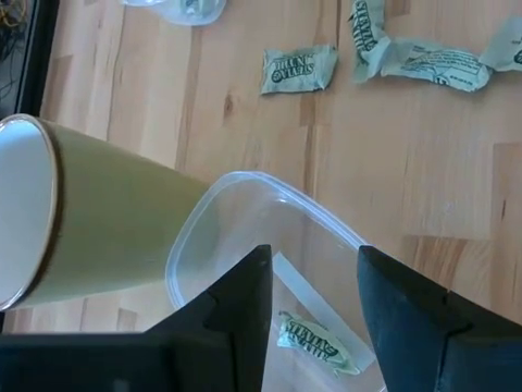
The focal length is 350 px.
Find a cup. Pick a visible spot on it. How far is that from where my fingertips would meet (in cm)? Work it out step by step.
Where the fingertips would meet: at (316, 262), depth ~ 11.0 cm
Cup: at (74, 210), depth ~ 15.3 cm
Ahead = object depth - fingertip depth = 15.3 - 11.0 = 4.3 cm
Right of the fingertips ~ -10.2 cm
Down from the fingertips ~ -1.5 cm
Distance = sqrt(ahead**2 + right**2 + down**2) = sqrt(4.3**2 + (-10.2)**2 + (-1.5)**2) = 11.2 cm
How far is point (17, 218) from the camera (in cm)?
16.2
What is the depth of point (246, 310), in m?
0.068
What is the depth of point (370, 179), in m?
0.201
